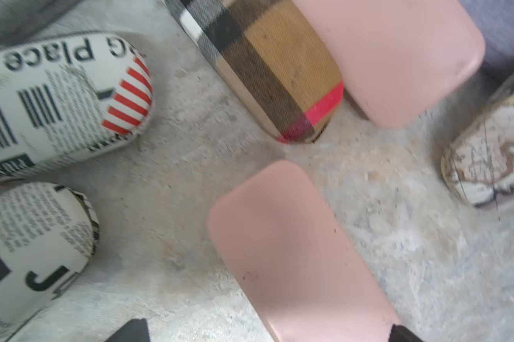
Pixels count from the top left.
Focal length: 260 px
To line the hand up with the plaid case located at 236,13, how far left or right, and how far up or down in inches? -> left 0.8 inches / up 4.0 inches
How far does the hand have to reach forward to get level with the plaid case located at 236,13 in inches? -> approx. 4.3 inches
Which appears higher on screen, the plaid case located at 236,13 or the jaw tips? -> the plaid case located at 236,13
